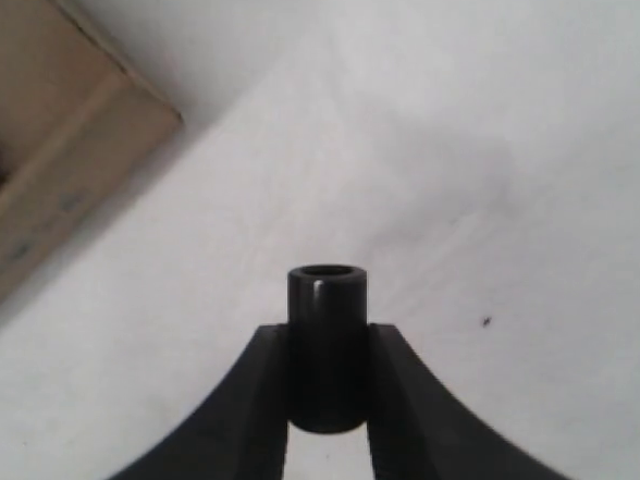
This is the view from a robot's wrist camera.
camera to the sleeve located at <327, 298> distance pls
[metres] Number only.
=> 0.109
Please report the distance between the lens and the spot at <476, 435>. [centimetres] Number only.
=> 7.5
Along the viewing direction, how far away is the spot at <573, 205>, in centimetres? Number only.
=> 19.0
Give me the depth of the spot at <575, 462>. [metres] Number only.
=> 0.199
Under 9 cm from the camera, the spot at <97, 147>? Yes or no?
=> no
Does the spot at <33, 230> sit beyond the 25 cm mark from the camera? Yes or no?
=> no
